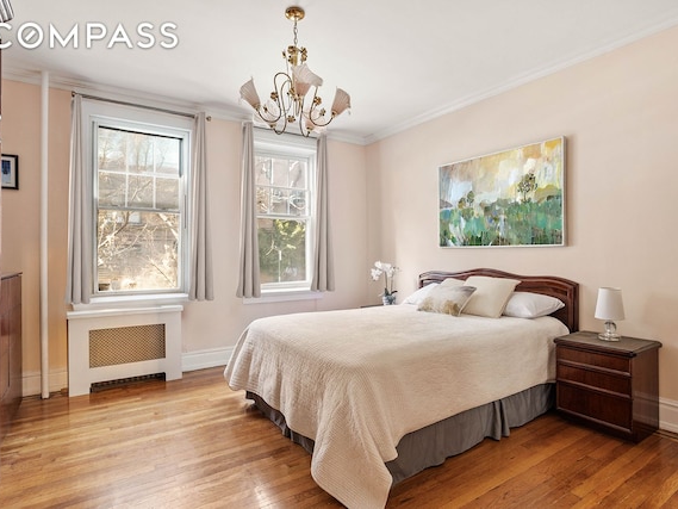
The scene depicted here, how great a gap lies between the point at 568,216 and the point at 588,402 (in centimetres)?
138

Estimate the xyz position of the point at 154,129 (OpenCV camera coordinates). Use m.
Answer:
(-1.81, -1.23, 3.92)

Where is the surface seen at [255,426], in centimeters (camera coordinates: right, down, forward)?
(-57, 118, 272)

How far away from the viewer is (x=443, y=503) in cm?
185

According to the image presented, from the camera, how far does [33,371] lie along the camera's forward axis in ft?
11.1

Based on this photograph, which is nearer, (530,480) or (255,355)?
(530,480)

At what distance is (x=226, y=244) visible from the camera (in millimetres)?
4240

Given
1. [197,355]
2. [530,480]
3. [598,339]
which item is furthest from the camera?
[197,355]

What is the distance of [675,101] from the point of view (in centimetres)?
252

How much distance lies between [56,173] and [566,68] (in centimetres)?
434

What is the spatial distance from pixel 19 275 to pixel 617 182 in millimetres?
4575

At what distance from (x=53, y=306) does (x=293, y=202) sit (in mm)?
2578

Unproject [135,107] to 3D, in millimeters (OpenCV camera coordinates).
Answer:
(-1915, -1379, 3762)

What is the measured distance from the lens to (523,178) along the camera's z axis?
3.35m

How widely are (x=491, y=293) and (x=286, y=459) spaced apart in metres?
1.98

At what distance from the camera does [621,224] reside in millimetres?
2772

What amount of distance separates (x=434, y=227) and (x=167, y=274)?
282cm

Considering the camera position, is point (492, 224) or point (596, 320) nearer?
point (596, 320)

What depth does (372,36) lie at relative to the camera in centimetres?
277

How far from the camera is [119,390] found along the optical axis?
137 inches

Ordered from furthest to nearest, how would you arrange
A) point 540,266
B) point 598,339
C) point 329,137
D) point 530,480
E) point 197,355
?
point 329,137 → point 197,355 → point 540,266 → point 598,339 → point 530,480

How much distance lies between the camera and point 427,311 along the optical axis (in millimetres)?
3327

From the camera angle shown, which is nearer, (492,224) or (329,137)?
(492,224)
